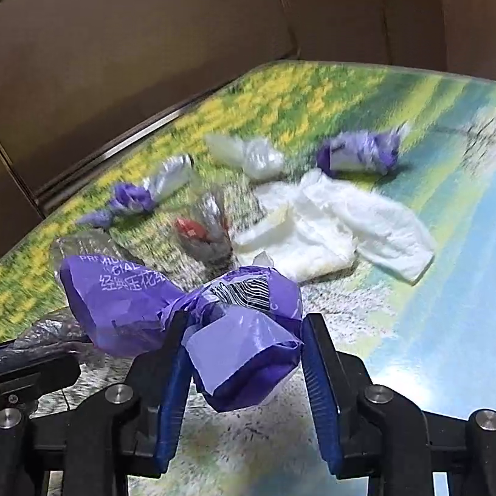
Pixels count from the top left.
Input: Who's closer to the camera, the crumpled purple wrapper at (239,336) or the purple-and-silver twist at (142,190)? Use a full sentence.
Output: Depth-wise, of the crumpled purple wrapper at (239,336) and the purple-and-silver twist at (142,190), the nearer is the crumpled purple wrapper.
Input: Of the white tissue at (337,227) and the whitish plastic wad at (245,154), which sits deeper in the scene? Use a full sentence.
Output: Of the white tissue at (337,227) and the whitish plastic wad at (245,154), the more remote from the camera is the whitish plastic wad.
